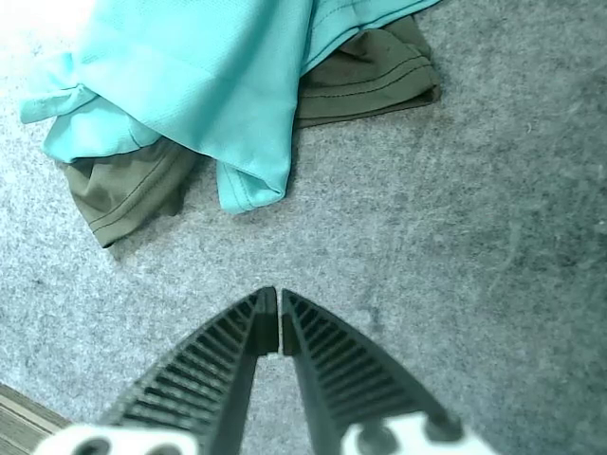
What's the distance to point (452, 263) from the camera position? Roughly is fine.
Approx. 227 mm

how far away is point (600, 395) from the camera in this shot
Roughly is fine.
Approx. 208 mm

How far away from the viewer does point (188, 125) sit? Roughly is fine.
Approx. 227 mm

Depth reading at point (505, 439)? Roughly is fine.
Approx. 216 mm

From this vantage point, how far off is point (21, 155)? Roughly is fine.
Approx. 304 mm

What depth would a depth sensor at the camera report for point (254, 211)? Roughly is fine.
Approx. 257 mm

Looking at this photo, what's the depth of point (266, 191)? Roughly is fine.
Approx. 245 mm

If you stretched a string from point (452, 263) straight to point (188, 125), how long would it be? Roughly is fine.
Approx. 158 mm

